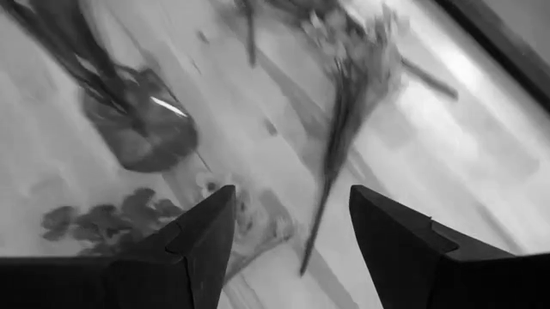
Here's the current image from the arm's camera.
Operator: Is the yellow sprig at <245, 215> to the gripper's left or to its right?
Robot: left
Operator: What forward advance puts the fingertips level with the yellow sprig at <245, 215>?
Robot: 0.134 m
